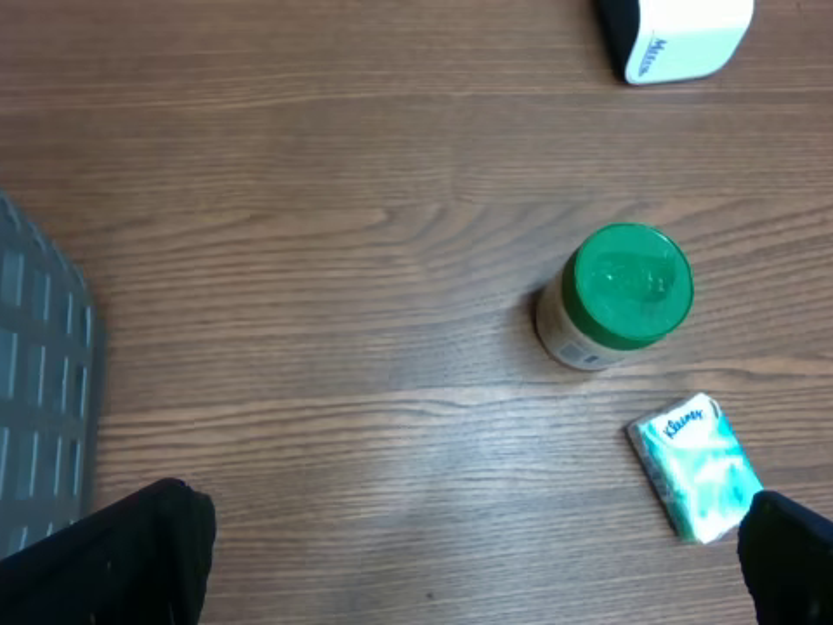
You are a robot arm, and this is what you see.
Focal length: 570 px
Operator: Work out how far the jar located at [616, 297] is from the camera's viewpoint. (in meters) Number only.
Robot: 0.287
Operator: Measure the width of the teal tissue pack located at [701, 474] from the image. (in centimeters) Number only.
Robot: 5.6
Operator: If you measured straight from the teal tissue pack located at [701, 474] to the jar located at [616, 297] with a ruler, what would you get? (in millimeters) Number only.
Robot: 123
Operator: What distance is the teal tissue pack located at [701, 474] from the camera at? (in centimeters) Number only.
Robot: 32.4
